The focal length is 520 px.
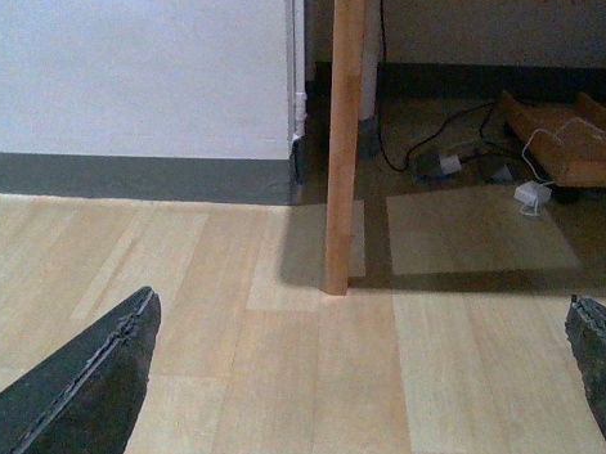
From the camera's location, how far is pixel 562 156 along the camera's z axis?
111.7cm

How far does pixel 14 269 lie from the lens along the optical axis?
0.954 meters

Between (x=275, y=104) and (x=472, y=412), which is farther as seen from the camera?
(x=275, y=104)

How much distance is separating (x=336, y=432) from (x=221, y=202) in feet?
1.916

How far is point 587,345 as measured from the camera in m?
0.093

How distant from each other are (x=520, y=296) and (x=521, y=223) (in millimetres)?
238

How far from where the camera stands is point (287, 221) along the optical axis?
1076 millimetres

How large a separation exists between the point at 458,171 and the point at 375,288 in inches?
19.27

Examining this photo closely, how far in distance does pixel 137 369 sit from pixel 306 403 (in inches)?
25.87

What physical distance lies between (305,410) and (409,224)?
0.494 metres

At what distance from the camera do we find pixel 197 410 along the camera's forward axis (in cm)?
70.7

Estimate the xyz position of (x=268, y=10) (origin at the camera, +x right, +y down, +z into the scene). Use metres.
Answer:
(-0.061, -0.381, 0.889)

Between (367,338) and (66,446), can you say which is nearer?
(66,446)

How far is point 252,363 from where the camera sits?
30.44 inches

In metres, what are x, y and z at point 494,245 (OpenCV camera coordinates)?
(0.380, 0.035, 1.007)

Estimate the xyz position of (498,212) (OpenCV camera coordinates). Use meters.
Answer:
(0.424, -0.031, 1.099)

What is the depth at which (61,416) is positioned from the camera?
0.234 feet

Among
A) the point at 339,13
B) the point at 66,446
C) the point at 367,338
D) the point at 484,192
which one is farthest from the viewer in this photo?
the point at 484,192

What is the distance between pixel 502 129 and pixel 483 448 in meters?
1.036

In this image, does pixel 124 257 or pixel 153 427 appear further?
pixel 124 257

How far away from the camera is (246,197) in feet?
3.618

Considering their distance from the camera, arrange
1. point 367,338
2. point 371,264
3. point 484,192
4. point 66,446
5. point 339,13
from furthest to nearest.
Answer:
point 484,192 → point 371,264 → point 367,338 → point 339,13 → point 66,446

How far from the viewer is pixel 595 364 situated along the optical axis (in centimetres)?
9.0
